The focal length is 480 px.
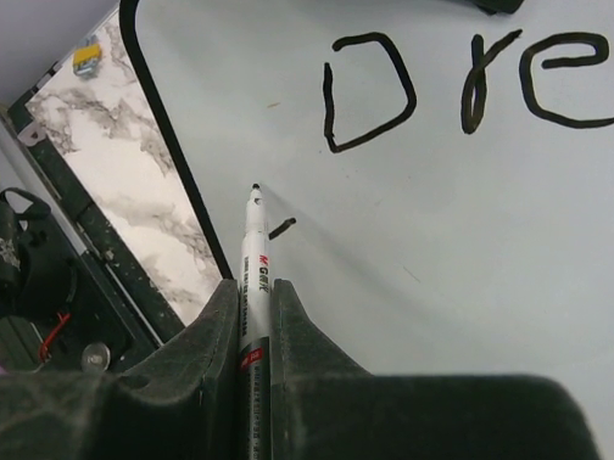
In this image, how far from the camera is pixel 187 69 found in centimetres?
16.9

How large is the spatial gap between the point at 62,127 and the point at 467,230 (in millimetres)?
481

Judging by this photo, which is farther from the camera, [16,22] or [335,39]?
[16,22]

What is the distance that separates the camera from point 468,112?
0.532 ft

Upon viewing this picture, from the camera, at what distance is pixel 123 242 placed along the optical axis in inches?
17.93

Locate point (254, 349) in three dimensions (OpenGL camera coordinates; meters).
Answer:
(-0.013, -0.028, -0.112)

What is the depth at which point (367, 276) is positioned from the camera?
8.61 inches

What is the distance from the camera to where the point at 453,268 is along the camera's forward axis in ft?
0.673

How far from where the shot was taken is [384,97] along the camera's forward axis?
0.539ft

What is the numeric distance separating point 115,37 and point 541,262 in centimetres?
51.8

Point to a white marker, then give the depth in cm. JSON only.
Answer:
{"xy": [254, 263], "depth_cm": 14.8}

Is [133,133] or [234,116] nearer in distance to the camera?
[234,116]

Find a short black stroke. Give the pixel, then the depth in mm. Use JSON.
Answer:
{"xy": [283, 228], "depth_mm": 210}

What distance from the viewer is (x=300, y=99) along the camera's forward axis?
17.0 centimetres

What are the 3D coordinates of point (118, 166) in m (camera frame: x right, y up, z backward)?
(-0.192, 0.065, -0.476)

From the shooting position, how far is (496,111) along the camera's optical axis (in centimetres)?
16.0

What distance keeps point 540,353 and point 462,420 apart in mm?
220

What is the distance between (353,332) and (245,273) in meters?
0.114
